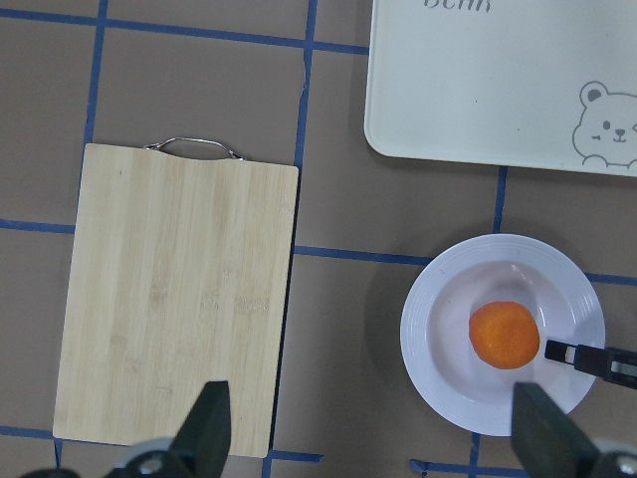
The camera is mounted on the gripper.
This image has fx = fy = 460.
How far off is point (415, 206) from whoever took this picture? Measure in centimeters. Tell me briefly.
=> Roughly 54.0 cm from the viewpoint.
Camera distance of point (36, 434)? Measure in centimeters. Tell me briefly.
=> I'd say 52.4 cm.
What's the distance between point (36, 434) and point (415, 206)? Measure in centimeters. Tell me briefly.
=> That's roughly 50.8 cm.
